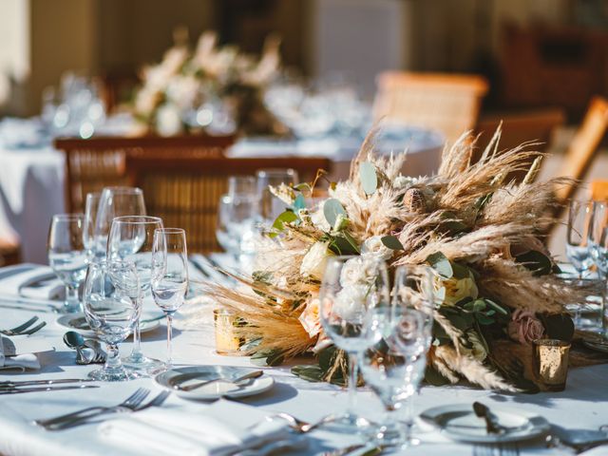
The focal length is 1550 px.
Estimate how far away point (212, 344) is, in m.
2.232
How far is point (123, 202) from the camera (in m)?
2.637
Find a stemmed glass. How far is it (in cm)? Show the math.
Location: (353, 313)
Edge pixels: (350, 429), (355, 256)
Apparent size = sqrt((355 - 350)^2 + (429 - 256)^2) = 173 px
Physical size ≈ 20.7 cm
Depth = focal length * physical size / apparent size = 1550 * 20.7 / 173 = 185.5 cm
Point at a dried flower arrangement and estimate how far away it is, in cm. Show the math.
Location: (419, 232)
Edge pixels: (208, 286), (547, 255)
Apparent size = sqrt((547 - 208)^2 + (286 - 255)^2) = 340 px
Physical size ≈ 46.0 cm
Depth = focal length * physical size / apparent size = 1550 * 46.0 / 340 = 209.7 cm
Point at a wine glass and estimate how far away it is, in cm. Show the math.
Location: (423, 304)
Edge pixels: (413, 443), (417, 264)
Apparent size = sqrt((417 - 413)^2 + (443 - 264)^2) = 179 px
Physical size ≈ 21.3 cm
Depth = focal length * physical size / apparent size = 1550 * 21.3 / 179 = 184.4 cm
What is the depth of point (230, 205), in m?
2.652
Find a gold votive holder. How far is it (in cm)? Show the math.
Location: (551, 363)
Edge pixels: (549, 339), (554, 390)
Apparent size = sqrt((554 - 549)^2 + (390 - 339)^2) = 51 px
Physical size ≈ 6.7 cm
Depth = focal length * physical size / apparent size = 1550 * 6.7 / 51 = 203.6 cm
